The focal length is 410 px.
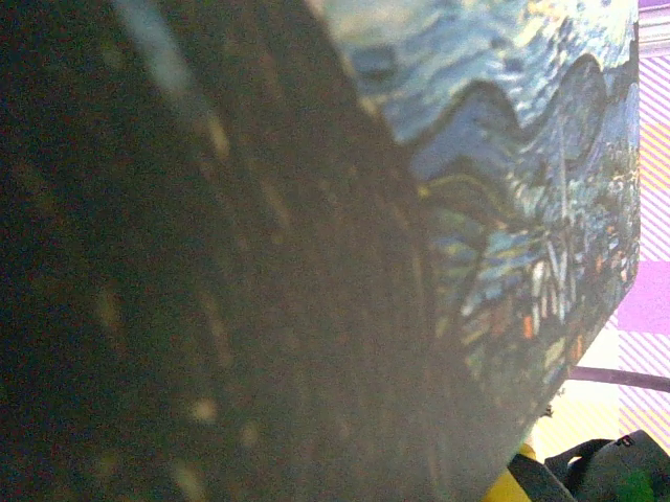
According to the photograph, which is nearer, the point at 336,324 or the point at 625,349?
the point at 336,324

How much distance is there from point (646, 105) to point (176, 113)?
2.200ft

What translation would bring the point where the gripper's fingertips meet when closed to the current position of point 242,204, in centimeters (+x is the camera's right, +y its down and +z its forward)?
(-0.9, -4.0, -5.4)

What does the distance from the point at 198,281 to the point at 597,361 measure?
0.598 metres

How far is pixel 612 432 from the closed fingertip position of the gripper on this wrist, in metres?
0.551

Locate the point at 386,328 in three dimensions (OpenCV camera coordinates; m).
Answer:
(0.007, 0.009, 0.048)

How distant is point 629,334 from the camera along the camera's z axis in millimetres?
497

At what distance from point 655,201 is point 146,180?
637 mm

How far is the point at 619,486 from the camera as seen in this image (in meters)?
0.197

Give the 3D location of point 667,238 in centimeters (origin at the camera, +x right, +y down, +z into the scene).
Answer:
(41.3, -1.6, 49.7)

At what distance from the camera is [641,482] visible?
194mm

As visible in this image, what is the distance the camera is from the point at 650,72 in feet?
1.731

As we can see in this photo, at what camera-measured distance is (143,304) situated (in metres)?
0.033

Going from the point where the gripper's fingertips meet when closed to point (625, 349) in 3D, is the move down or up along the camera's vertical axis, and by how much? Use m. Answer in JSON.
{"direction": "down", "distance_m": 0.084}

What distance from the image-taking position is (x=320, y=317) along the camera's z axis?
4.3cm

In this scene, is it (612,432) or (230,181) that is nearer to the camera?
(230,181)

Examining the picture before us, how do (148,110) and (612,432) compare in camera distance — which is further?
(612,432)

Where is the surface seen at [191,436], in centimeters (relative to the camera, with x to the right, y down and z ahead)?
(-1.2, 1.6, 3.5)

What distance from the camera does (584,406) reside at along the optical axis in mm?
502

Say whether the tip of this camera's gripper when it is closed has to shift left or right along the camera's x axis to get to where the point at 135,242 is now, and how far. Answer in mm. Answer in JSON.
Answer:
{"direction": "left", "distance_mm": 16}

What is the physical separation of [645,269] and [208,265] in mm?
614

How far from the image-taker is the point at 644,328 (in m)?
0.492

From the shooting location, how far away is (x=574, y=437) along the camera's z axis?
19.78 inches
